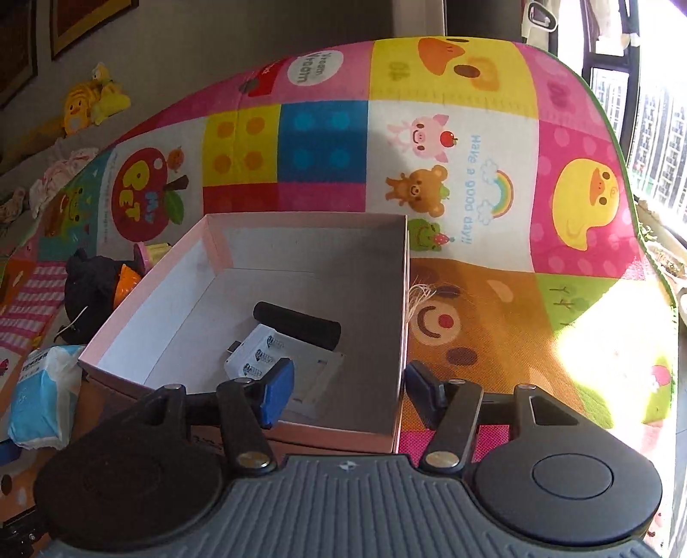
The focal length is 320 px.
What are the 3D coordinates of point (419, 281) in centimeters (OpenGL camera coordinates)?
(6.8, 0.8, -29.7)

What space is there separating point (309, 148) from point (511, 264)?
26.3 centimetres

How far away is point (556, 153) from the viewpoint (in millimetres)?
294

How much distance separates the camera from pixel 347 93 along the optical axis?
0.31 metres

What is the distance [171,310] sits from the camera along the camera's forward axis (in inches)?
8.54

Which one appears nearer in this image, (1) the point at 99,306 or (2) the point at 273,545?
(2) the point at 273,545

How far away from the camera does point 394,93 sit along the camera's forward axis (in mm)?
304

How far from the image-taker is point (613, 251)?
0.32 metres

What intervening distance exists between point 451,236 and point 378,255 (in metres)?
0.12

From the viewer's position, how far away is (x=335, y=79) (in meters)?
0.31

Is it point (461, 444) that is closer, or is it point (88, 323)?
point (461, 444)

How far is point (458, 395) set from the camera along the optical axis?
0.278ft

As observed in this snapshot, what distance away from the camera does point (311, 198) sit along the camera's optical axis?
1.129 feet

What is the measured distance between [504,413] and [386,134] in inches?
12.15

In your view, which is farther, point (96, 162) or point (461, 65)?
point (96, 162)

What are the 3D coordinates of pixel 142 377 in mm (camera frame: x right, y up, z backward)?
(-141, -59, -181)

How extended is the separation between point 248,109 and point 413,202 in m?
0.23

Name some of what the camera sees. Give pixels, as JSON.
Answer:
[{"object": "pink box", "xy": [396, 343]}]
